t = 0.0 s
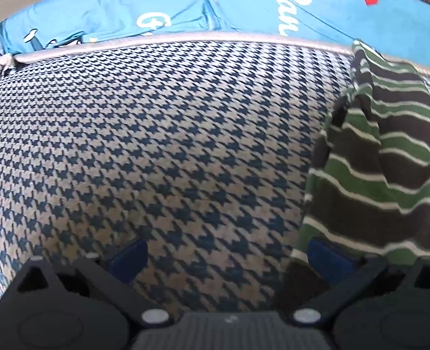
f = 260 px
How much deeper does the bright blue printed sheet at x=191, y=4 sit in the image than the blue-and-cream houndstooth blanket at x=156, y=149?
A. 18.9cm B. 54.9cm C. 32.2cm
A
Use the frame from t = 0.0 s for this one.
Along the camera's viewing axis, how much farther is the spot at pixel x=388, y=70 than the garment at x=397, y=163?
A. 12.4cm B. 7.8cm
A
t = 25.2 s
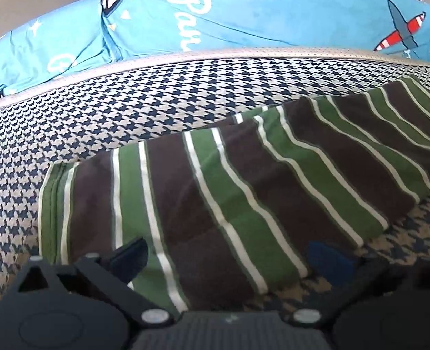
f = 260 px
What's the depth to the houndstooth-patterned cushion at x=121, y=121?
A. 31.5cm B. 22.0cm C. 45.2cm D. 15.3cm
A
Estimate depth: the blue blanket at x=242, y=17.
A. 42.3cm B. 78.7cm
A
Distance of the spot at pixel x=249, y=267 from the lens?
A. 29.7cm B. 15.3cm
B
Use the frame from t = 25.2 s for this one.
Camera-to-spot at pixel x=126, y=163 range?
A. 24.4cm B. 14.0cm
A
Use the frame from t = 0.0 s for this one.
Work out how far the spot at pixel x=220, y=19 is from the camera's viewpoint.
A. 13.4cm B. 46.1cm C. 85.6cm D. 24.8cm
B
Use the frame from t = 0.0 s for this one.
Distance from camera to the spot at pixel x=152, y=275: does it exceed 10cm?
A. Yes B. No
A
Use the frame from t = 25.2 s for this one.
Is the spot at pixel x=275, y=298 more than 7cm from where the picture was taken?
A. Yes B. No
A
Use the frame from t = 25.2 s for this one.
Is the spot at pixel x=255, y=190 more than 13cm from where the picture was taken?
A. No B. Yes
B
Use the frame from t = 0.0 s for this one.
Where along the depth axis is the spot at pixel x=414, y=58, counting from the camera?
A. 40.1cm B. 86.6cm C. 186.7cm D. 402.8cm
A
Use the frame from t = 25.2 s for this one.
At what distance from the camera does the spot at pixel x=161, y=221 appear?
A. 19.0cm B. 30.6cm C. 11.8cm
A
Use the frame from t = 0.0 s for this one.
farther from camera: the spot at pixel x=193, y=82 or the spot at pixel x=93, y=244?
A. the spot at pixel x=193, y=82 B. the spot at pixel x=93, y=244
A
